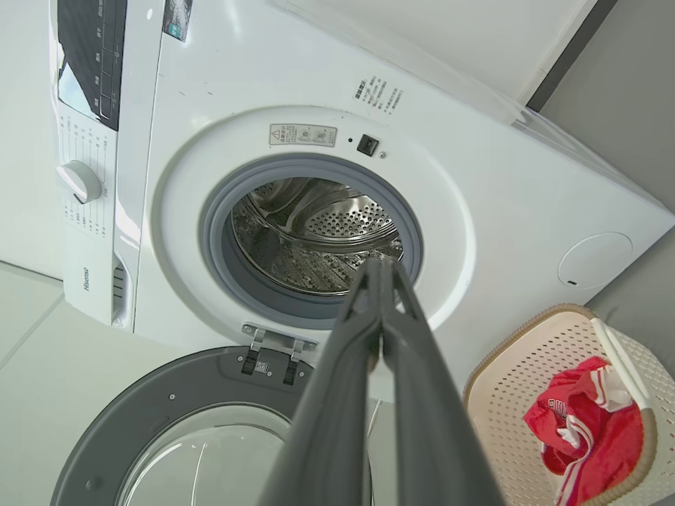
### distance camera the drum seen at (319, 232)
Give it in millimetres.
956 millimetres

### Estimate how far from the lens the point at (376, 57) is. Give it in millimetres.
354 millimetres

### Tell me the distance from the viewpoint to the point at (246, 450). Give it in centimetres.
57.4 centimetres

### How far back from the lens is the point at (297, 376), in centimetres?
64.2 centimetres

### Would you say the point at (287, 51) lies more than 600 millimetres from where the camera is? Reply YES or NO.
NO

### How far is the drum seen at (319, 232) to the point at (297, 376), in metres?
0.423 metres

